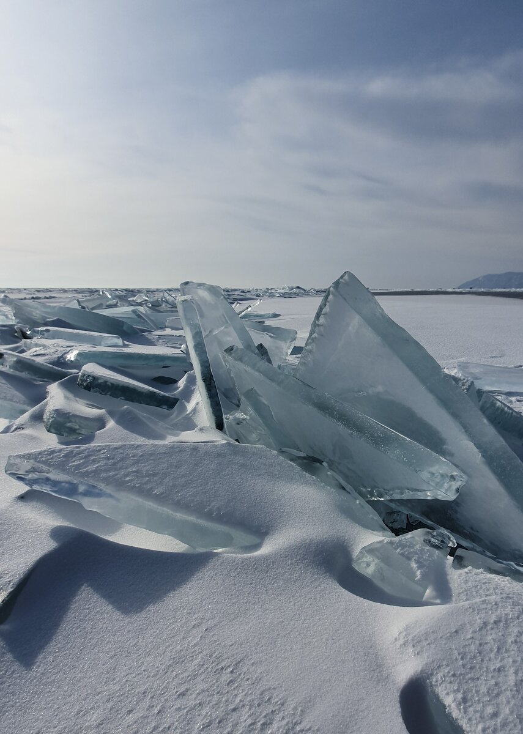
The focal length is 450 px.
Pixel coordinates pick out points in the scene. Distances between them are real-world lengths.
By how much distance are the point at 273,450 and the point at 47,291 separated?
2868 cm

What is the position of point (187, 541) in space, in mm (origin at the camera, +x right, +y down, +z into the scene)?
(-116, 274, 709)

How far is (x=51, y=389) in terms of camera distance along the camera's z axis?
1.63 metres

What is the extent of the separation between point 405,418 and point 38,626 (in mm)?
777

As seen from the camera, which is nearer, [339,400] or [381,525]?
[381,525]

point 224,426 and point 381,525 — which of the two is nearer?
point 381,525

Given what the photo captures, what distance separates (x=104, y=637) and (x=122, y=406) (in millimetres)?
1049

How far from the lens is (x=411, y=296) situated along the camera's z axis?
16.2m

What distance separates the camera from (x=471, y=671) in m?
0.47

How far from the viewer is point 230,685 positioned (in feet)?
1.53

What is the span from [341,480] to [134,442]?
18.0 inches

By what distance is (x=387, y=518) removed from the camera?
0.90 meters

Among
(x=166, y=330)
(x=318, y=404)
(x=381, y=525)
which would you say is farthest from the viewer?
(x=166, y=330)

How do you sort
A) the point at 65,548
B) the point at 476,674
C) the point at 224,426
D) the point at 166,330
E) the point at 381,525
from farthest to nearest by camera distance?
1. the point at 166,330
2. the point at 224,426
3. the point at 381,525
4. the point at 65,548
5. the point at 476,674

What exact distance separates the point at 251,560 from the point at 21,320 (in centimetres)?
406

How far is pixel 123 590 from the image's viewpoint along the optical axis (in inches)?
23.9

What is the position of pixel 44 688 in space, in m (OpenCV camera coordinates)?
(-0.23, 0.34, 0.47)

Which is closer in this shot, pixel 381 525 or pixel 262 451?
pixel 381 525

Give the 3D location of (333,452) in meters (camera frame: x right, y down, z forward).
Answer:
(0.15, 0.18, 0.95)

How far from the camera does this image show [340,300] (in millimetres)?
1158

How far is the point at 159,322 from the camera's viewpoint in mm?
5035

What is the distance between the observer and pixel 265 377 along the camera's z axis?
1.08 m

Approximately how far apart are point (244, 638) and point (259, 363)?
2.21ft
